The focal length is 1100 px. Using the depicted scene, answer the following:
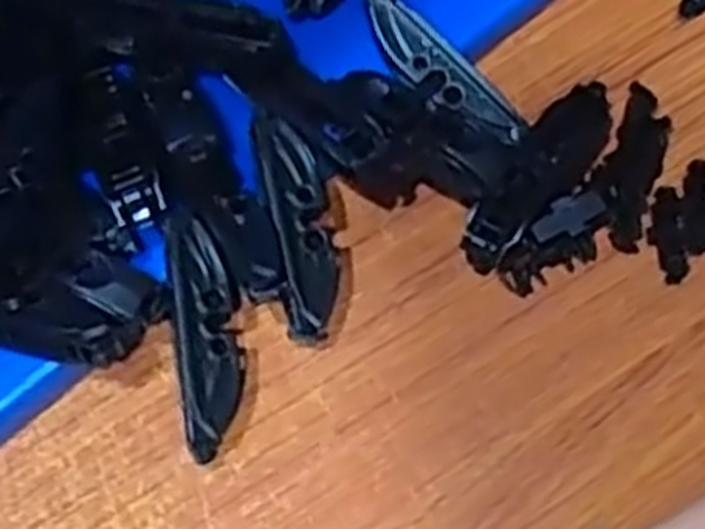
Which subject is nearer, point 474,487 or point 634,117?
point 474,487

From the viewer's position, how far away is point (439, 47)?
0.39 metres

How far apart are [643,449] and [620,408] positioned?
0.61 inches

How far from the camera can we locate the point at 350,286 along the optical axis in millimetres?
383

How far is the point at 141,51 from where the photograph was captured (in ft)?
1.27

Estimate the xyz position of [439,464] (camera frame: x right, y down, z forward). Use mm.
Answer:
(27, 63, 344)

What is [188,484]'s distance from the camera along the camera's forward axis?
354 mm

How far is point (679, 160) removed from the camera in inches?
15.29

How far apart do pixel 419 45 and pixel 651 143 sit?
9.0 centimetres

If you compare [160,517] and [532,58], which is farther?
[532,58]

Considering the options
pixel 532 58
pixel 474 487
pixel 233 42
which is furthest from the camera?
pixel 532 58

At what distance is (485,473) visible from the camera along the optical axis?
34.0 cm

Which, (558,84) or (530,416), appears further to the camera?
(558,84)

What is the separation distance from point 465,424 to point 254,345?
78 millimetres

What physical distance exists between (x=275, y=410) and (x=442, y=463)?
0.06 meters

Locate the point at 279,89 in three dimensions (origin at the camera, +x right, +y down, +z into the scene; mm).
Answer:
(-25, -60, 384)

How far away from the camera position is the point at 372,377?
0.36 meters

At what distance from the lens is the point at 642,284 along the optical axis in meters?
0.37

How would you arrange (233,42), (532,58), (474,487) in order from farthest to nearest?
(532,58) → (233,42) → (474,487)

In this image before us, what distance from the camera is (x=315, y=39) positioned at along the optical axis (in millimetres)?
420

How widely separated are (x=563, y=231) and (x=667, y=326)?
0.05 m

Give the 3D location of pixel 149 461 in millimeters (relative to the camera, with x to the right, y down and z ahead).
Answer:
(-66, 64, 360)

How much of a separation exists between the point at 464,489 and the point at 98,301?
130mm
